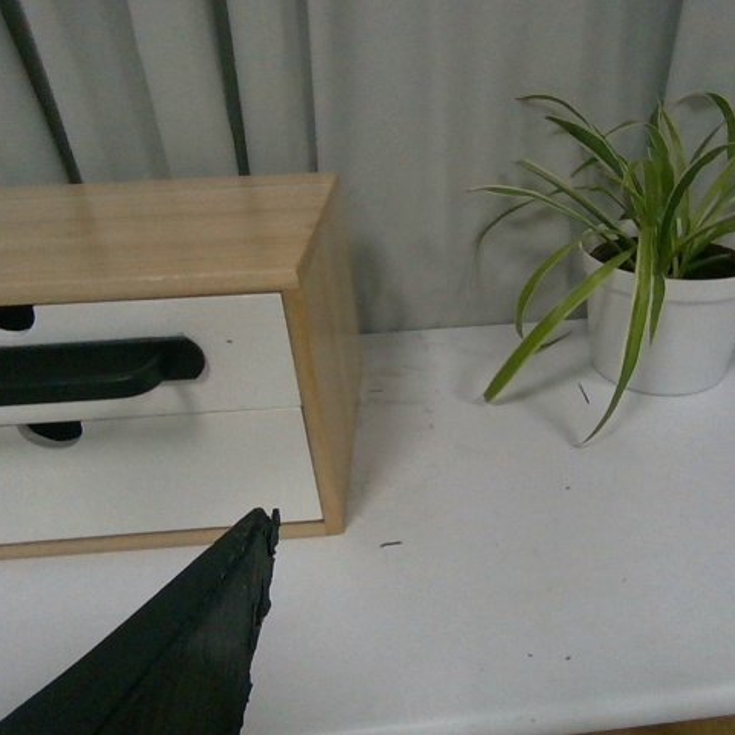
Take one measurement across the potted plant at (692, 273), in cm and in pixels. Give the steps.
Real size ≈ 29.2 cm
Endpoints: (689, 97), (695, 391)
Size in pixels = √((695 − 689)² + (391 − 97)²) = 294 px
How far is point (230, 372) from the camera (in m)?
0.38
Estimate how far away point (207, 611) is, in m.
0.08
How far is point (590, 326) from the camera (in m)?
0.63
